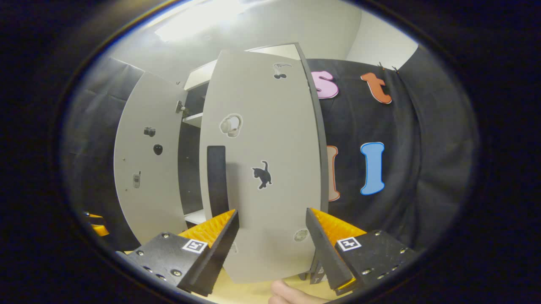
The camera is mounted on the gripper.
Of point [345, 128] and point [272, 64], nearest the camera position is point [272, 64].
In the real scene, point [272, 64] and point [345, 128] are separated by 51 centimetres, point to point.
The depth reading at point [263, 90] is 28 centimetres.
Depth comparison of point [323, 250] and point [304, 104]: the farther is point [304, 104].
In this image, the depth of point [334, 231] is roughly 9 centimetres.
